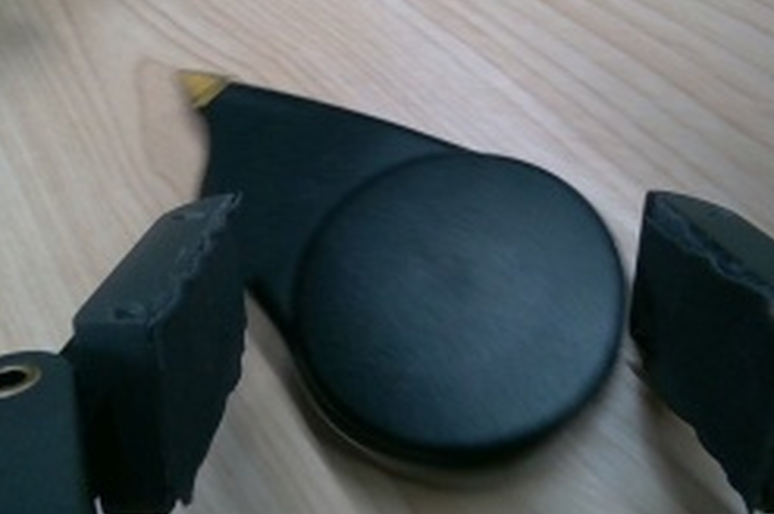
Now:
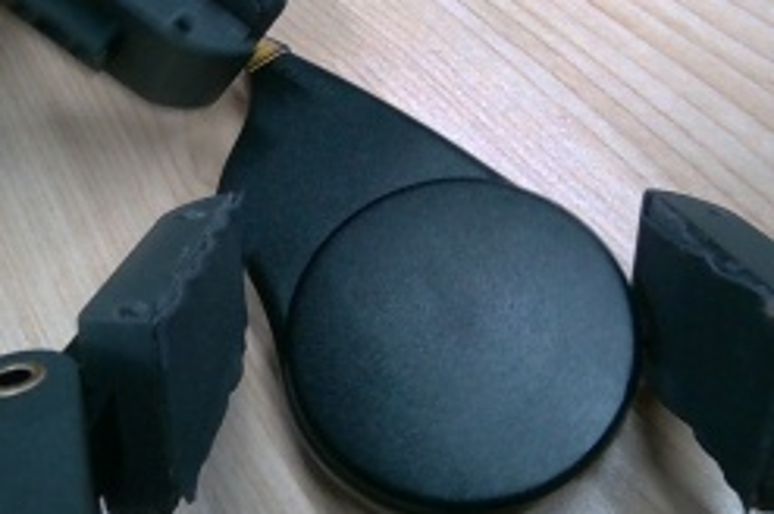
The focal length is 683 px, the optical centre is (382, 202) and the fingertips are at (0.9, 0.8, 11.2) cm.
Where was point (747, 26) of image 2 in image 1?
out of view
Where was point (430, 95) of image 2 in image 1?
[365, 80]
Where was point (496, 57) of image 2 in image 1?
[427, 42]
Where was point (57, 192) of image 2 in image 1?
[26, 193]
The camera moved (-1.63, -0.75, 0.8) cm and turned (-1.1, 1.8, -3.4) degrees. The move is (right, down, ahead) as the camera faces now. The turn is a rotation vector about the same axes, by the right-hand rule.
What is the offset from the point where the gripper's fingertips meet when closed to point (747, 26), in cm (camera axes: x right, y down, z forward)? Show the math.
Same point in image 1: out of view, so can't triangulate
Estimated depth ≈ 13.5 cm
Right of the camera = (x − centre x) × depth ÷ focal length = (747 − 382) × 13.5 ÷ 683 = 7.2 cm
Down from the camera = (y − centre y) × depth ÷ focal length = (26 − 202) × 13.5 ÷ 683 = -3.5 cm
Offset = (right, down, depth) − fingertips = (7.2, -3.5, 13.5) − (0.9, 0.8, 11.2) = (6.3, -4.3, 2.3) cm
Would the fingertips close on that exact spot? no
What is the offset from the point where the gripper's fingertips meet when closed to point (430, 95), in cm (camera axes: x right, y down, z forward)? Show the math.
Same point in image 1: (365, 80)
Lens distortion: small
Corrected for the turn = (365, 80) rotated by (1.1, -1.8, 3.4) degrees = (351, 65)
Disparity in x = 351 − 430 = -79 px
Pixels from centre = 351 − 382 = -31 px
Depth = (focal length × move right − pixels from centre × move ahead) ÷ disparity = (683 × (-1.63) − (-31) × 0.8) ÷ (-79) = (-1113.29 − (-24.8)) ÷ (-79) = -1088.49 ÷ (-79) = 13.8 cm
Right of the camera = (x − centre x) × depth ÷ focal length = (430 − 382) × 13.8 ÷ 683 = 1.0 cm
Down from the camera = (y − centre y) × depth ÷ focal length = (95 − 202) × 13.8 ÷ 683 = -2.2 cm
Offset = (right, down, depth) − fingertips = (1.0, -2.2, 13.8) − (0.9, 0.8, 11.2) = (0.1, -3.0, 2.6) cm
Would the fingertips close on that exact spot? no
